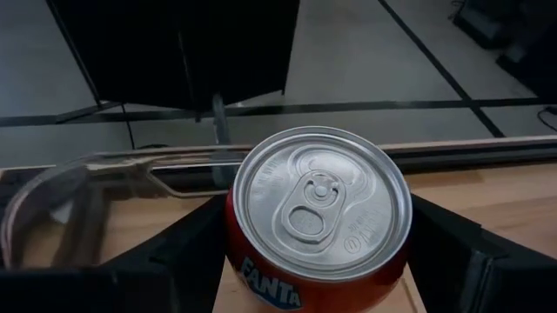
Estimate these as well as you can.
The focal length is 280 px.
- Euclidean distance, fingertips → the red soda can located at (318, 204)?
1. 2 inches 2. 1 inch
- 2. 1 inch
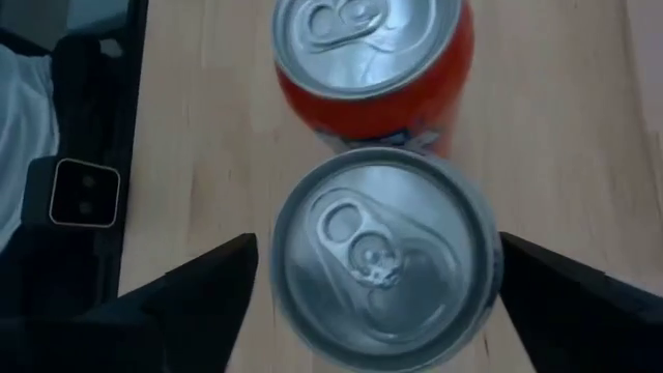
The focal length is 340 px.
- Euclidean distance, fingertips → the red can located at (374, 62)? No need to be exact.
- 2 inches
